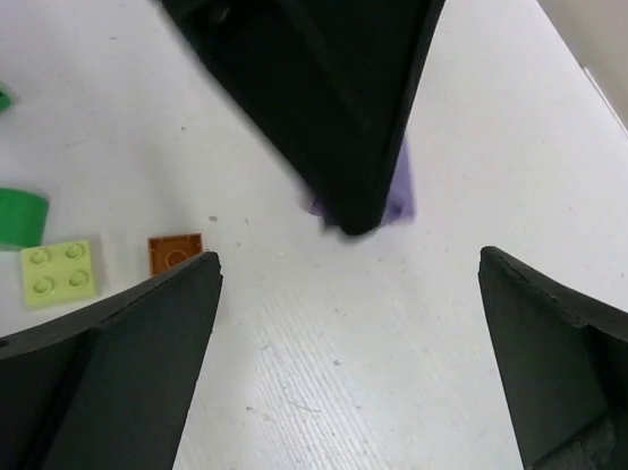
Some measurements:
Prompt: To end up at the orange plate brick near (170, 249), should the yellow-green lego near (57, 271) be nudged left or right?
Response: right

Prompt: would the gripper's fingertips end up beyond the yellow-green lego near (57, 271) after going 80 mm forward? (Y/N)
Response: Y.

